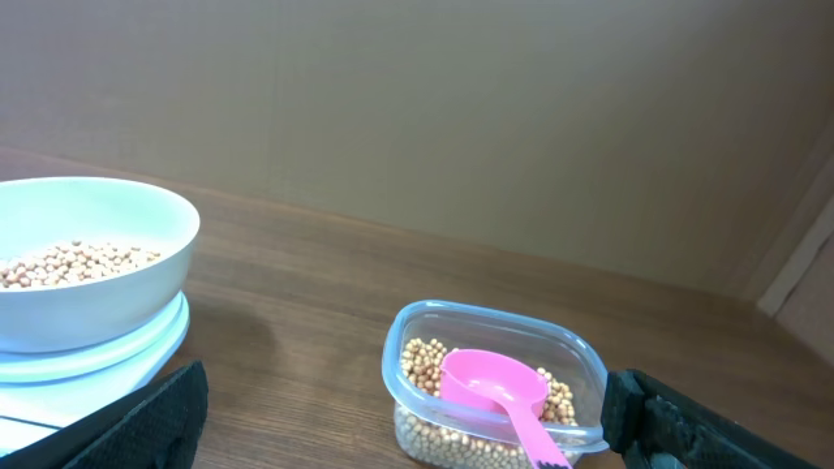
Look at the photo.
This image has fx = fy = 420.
Suppose the gripper grabbed at its current spot and missed the pink scoop seen at (488, 382); from the camera's view, was the pink scoop seen at (488, 382) to the left or right of the miss?
Answer:
Right.
Would a leftward sideways sweep of the gripper, in the camera's view, be the direction that could clip the pink scoop seen at (488, 382)?
Answer:
No.
If you were aiming the camera, would you swing it right or left to put the white scale seen at (59, 384) dead centre?
Answer:
Left.
